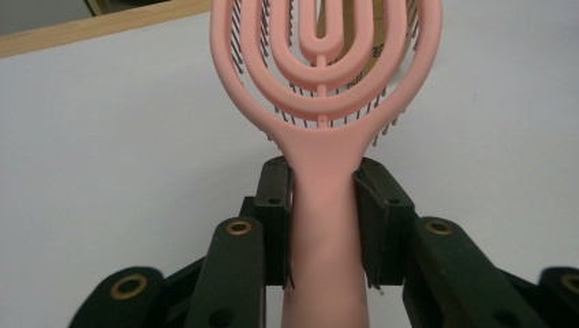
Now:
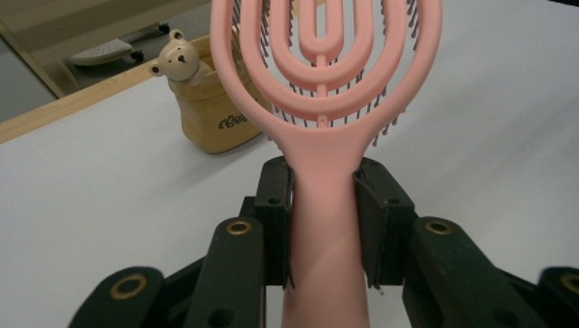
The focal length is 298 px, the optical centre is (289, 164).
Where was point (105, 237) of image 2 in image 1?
[236, 142]
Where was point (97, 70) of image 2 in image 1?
out of view
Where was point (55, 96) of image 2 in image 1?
[92, 12]
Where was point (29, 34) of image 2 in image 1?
out of view
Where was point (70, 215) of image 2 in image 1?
[192, 116]
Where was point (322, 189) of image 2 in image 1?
moved
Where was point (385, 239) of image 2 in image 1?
on the gripper
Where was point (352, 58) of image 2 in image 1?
moved
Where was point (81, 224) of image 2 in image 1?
[206, 126]
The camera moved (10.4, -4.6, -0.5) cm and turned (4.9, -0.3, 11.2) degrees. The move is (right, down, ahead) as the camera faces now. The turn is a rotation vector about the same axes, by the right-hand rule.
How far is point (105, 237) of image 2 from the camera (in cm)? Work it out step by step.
Same point in image 1: (236, 142)
Lens distortion: small
Corrected for the turn = (236, 142) rotated by (-4.9, 0.3, -11.2) degrees = (237, 178)
Parallax in x = 237 − 105 = 132 px
Pixels from centre = 237 − 289 = -52 px
Depth = (focal length × move right − pixels from centre × move ahead) / parallax = (298 × 10.4 − (-52) × (-0.5)) / 132 = (3099.2 − 26) / 132 = 3073.2 / 132 = 23.3 cm
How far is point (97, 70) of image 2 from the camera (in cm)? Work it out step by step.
Same point in image 1: out of view, so can't triangulate
Estimated depth ≈ 171.4 cm
